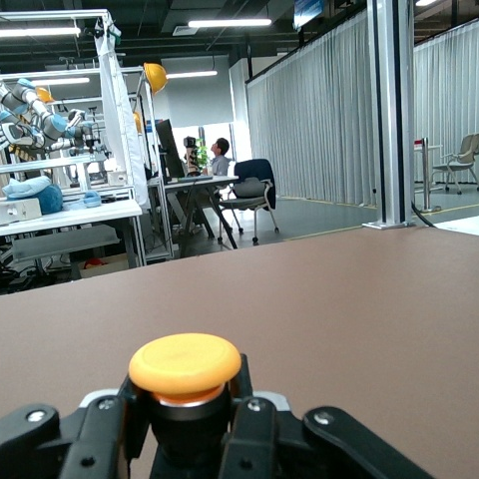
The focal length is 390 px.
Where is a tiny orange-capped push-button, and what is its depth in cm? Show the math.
Pixel: (185, 368)
Edge pixels: (130, 376), (241, 360)
Size in pixels = sqrt((241 - 130)^2 + (376 - 360)^2) = 112 px
True size ≈ 3.7 cm
Depth = focal length * true size / size in pixels = 390 * 3.7 / 112 = 12.9 cm
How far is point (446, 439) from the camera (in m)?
0.189
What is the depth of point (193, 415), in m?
0.121
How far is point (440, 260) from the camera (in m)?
0.441
